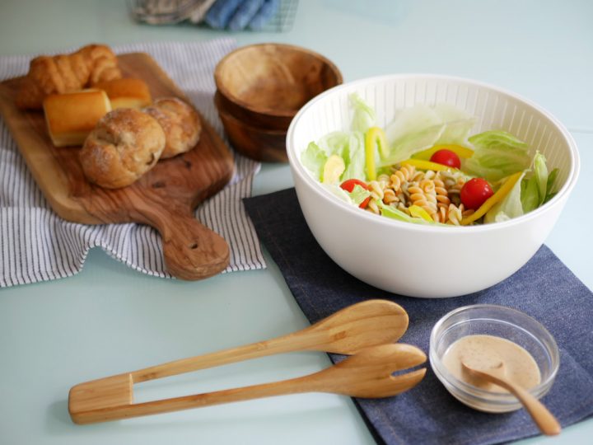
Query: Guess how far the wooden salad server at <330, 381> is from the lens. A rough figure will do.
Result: 0.72 meters
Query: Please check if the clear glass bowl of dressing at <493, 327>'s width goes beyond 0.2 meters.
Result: no
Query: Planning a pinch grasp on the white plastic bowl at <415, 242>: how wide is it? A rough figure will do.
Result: 0.21 meters
